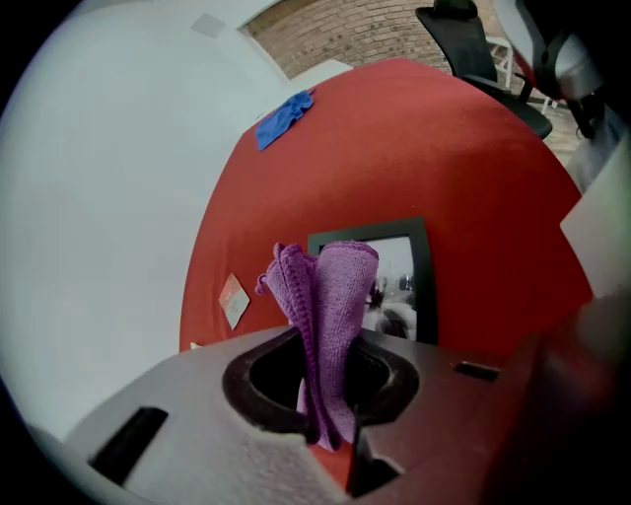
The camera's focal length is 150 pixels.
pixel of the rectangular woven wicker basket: Not visible.
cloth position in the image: (331, 285)
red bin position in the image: Red bin not found.
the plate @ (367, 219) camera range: No plate visible.
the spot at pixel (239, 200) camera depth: 31.4cm.
